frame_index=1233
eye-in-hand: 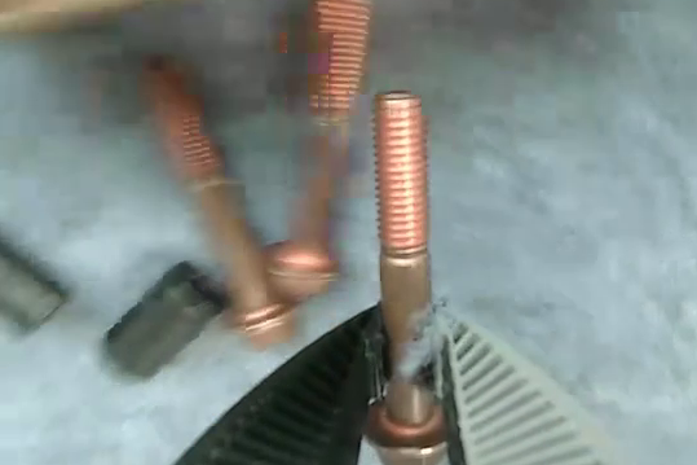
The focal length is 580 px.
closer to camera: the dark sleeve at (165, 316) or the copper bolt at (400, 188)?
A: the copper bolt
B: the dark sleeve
A
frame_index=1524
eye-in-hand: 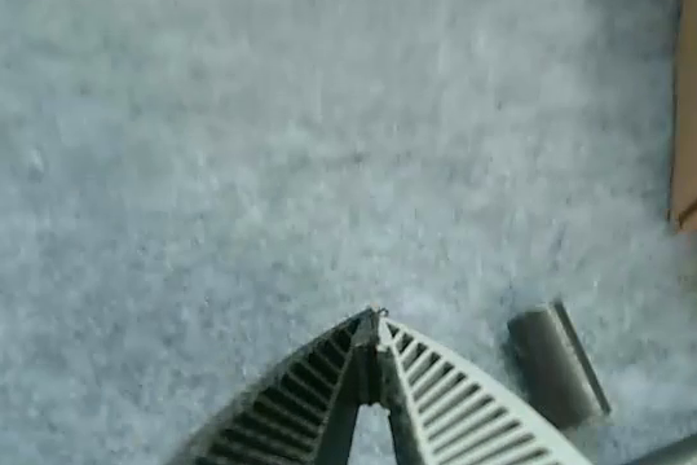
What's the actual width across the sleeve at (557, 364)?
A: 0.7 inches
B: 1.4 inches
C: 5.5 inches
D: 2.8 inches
A
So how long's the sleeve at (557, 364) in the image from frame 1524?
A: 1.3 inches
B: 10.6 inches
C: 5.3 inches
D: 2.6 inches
A
